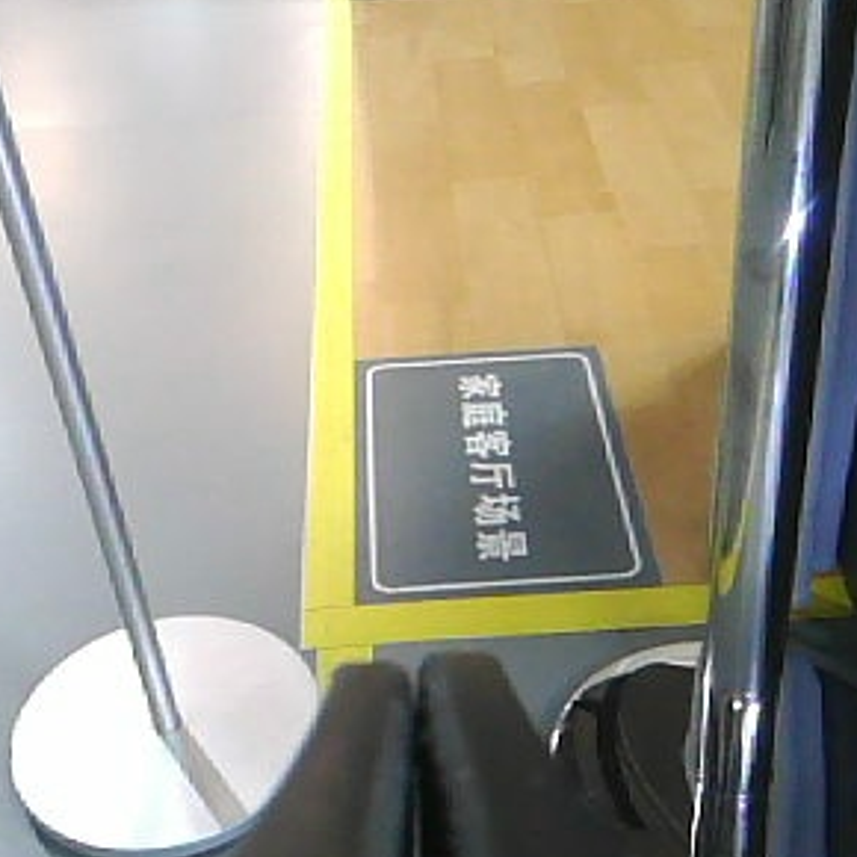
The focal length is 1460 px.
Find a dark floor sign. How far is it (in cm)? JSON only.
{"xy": [500, 480], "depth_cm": 161.3}
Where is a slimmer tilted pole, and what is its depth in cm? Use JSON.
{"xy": [25, 243], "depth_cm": 99.7}
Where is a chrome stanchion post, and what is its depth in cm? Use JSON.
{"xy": [775, 335], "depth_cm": 95.7}
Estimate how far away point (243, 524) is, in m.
1.579
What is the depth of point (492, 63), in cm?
261.1
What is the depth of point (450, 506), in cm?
157.8
